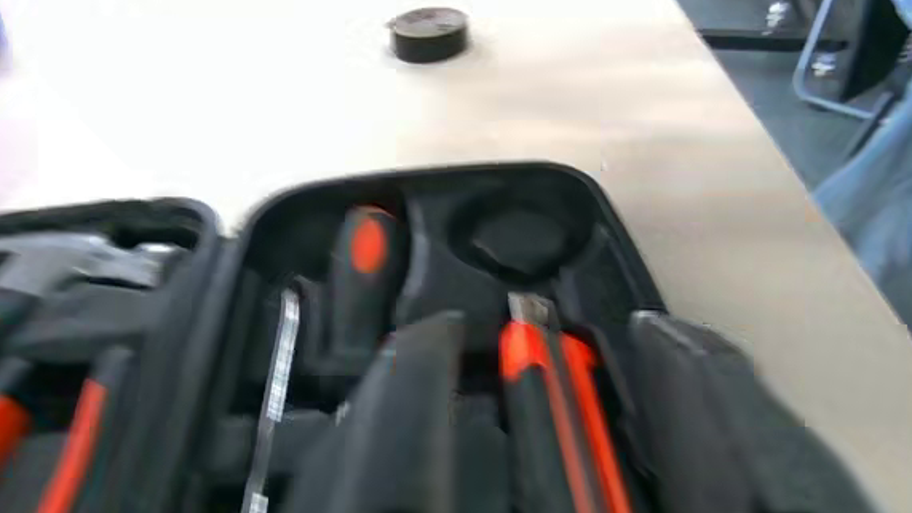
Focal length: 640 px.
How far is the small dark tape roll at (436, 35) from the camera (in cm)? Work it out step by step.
Physical size ≈ 4.7 cm
Edges: (392, 35), (467, 35)
Size in pixels = 467 − 392 = 75 px
Distance from the camera = focal length × physical size / size in pixels = 640 × 4.7 / 75 = 40.1 cm
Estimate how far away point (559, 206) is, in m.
0.24
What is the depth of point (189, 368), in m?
0.19
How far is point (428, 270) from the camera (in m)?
0.22
